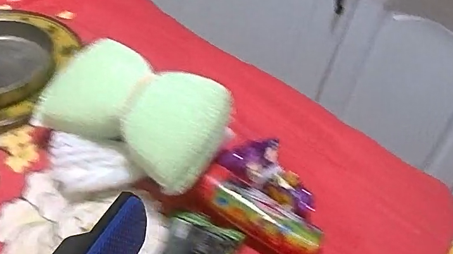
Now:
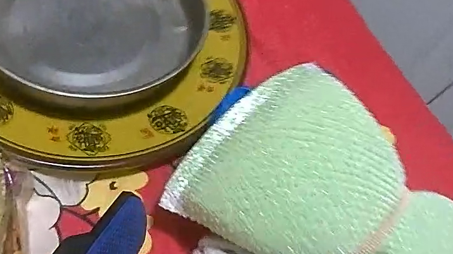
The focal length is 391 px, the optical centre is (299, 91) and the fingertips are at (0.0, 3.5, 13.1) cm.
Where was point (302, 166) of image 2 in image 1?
[89, 78]
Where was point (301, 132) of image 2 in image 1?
[88, 65]
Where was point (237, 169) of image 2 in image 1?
[60, 90]
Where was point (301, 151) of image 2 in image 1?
[88, 72]
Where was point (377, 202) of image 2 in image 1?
[131, 81]
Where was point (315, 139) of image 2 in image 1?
[95, 65]
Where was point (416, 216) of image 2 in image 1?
[158, 84]
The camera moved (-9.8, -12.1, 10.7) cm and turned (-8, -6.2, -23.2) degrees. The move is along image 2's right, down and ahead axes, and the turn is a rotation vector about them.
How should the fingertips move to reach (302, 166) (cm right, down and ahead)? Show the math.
Match in image 1: (89, 78)
Lens distortion: too large to triangulate
Estimated depth ≈ 14.1 cm
Right of the camera = (x − centre x) × depth ÷ focal length = (302 − 299) × 14.1 ÷ 391 = 0.1 cm
Down from the camera = (y − centre y) × depth ÷ focal length = (166 − 91) × 14.1 ÷ 391 = 2.7 cm
Offset = (right, down, depth) − fingertips = (0.1, 2.7, 14.1) − (0.0, 3.5, 13.1) = (0.1, -0.8, 1.0) cm
Between the fingers? maybe
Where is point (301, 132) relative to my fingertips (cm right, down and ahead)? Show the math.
Match in image 1: (88, 65)
Lens distortion: too large to triangulate
Estimated depth ≈ 14.7 cm
Right of the camera = (x − centre x) × depth ÷ focal length = (301 − 299) × 14.7 ÷ 391 = 0.1 cm
Down from the camera = (y − centre y) × depth ÷ focal length = (132 − 91) × 14.7 ÷ 391 = 1.5 cm
Offset = (right, down, depth) − fingertips = (0.1, 1.5, 14.7) − (0.0, 3.5, 13.1) = (0.1, -2.0, 1.6) cm
Between the fingers? no
